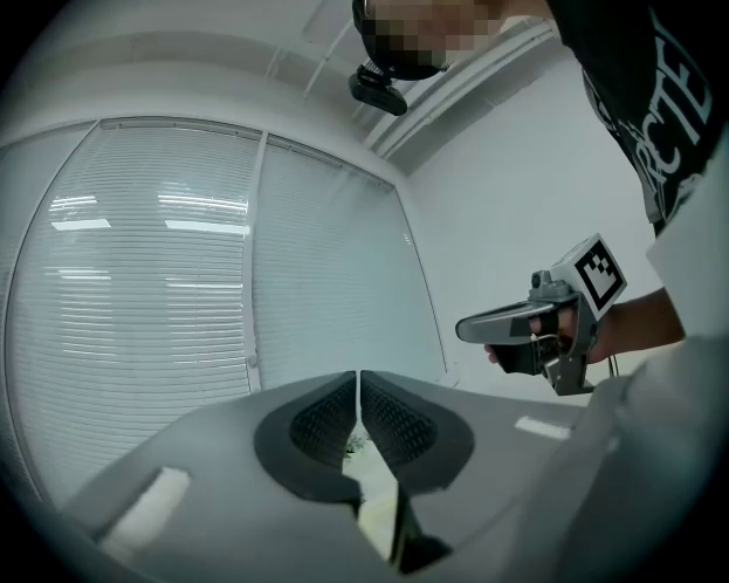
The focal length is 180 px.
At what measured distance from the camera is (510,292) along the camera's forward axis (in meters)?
0.934

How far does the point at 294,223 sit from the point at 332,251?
0.719ft

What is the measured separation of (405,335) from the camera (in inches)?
38.06

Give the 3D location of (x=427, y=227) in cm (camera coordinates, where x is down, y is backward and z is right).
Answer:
(-54.8, -141.6, 54.3)

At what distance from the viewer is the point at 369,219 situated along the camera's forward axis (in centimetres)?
105.1

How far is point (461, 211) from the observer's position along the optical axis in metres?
1.199

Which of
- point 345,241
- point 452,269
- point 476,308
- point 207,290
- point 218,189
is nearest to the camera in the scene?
point 207,290

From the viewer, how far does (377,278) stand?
3.120 ft

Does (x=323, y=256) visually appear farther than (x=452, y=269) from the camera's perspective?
No

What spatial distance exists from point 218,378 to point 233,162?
891 millimetres

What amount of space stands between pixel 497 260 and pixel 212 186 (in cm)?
159.8

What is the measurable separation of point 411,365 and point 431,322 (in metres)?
0.366

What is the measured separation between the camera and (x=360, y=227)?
3.225 ft

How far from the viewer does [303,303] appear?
66.6cm

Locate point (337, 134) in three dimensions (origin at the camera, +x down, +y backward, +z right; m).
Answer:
(-1.219, -1.084, -0.209)

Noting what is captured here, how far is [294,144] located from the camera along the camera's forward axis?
831 millimetres

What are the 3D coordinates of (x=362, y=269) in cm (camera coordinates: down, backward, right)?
(-11.2, -90.1, -1.2)

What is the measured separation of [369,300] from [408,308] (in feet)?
1.009

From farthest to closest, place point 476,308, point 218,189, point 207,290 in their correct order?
point 476,308
point 218,189
point 207,290

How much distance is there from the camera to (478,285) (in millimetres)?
1095

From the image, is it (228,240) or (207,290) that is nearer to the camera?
(207,290)

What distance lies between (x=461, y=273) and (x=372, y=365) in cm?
91.5
